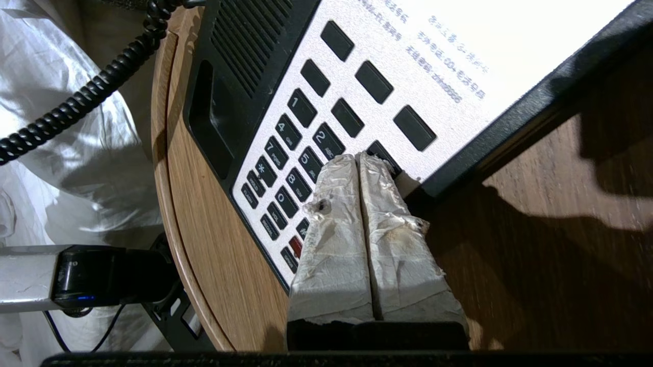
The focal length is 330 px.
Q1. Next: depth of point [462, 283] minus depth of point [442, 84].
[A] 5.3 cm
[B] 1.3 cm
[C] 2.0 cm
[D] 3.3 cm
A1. A

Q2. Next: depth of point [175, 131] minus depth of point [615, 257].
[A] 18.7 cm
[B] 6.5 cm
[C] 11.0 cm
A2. A

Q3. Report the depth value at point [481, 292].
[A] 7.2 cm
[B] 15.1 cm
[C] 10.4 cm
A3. B

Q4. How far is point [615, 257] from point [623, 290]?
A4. 1.2 cm.

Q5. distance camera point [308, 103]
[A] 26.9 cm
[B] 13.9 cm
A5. B

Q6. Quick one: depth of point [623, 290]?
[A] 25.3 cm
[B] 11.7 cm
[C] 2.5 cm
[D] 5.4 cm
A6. B

